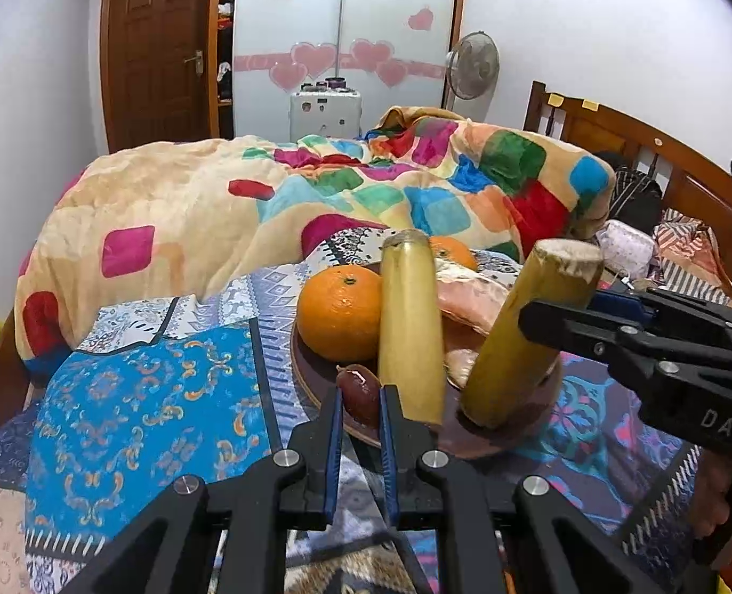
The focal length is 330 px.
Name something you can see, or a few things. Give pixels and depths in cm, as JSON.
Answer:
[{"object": "small reddish-brown date", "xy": [359, 396], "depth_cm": 11.7}, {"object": "patterned bedspread", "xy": [149, 396], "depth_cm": 18.4}]

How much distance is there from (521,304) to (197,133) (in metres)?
2.563

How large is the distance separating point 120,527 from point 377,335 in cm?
19.7

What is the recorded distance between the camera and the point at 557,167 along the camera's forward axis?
54.6 centimetres

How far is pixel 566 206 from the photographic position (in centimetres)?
53.7

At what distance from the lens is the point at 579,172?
521mm

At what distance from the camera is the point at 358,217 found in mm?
481

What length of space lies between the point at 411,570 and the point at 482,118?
7.140ft

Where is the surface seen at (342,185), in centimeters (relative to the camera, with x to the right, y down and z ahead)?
(-4.5, -21.2, 59.5)

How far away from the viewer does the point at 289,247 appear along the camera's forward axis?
1.312 feet

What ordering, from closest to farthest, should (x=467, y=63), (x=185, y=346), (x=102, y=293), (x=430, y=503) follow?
(x=430, y=503)
(x=185, y=346)
(x=102, y=293)
(x=467, y=63)

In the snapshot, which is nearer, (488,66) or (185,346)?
(185,346)

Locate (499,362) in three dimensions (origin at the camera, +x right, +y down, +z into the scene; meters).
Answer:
(0.065, 0.031, 0.147)

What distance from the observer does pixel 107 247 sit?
1.228 feet

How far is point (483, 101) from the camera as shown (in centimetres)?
164.3

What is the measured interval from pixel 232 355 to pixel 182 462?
8.9cm

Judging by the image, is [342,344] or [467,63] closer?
[342,344]

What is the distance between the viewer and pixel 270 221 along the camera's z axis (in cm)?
41.4
